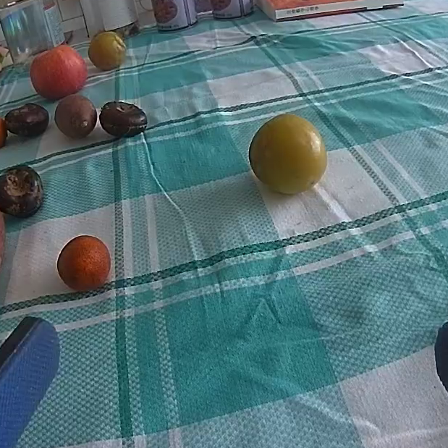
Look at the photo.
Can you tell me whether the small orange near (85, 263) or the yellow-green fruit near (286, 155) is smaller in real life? the small orange
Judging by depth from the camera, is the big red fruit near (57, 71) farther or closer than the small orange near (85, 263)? farther
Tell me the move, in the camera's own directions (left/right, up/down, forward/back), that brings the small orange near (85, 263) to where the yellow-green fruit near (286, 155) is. 11.4 centimeters to the right; 6.2 centimeters up; 3.9 centimeters forward
